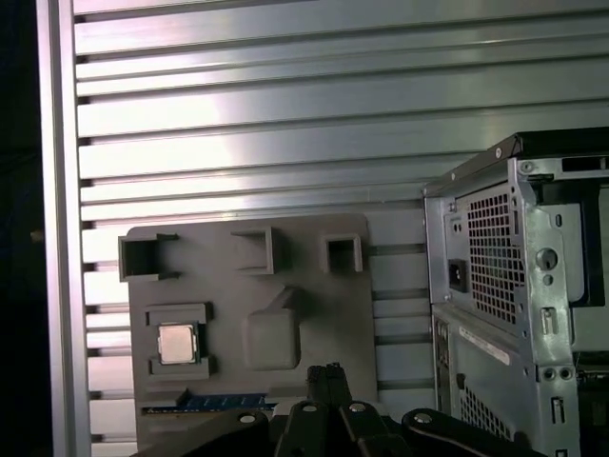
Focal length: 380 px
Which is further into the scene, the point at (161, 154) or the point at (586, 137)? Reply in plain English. Between the point at (586, 137) and the point at (161, 154), the one that lies farther from the camera is the point at (161, 154).
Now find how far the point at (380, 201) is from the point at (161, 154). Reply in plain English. The distance from the point at (161, 154) to the point at (380, 201) is 208mm.
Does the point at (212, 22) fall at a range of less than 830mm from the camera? Yes
